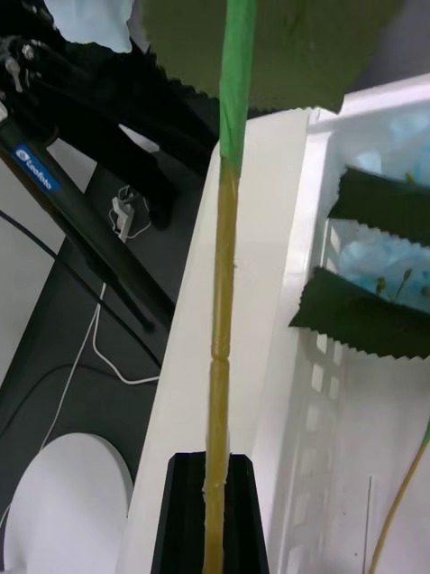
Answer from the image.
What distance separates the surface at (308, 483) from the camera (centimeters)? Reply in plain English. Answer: Looking through the camera, the surface at (308, 483) is about 20.7 centimeters away.
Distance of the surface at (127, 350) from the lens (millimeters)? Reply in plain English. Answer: The surface at (127, 350) sits 1385 millimeters from the camera.
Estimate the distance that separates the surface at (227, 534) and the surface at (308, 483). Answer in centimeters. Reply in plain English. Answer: From the surface at (227, 534) to the surface at (308, 483) it is 14.7 centimeters.
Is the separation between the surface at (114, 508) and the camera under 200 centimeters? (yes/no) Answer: yes
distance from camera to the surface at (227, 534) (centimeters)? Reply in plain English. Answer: The surface at (227, 534) lies at roughly 8.3 centimeters from the camera.
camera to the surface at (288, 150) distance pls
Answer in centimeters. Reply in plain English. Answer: The surface at (288, 150) is at a depth of 40.8 centimeters.
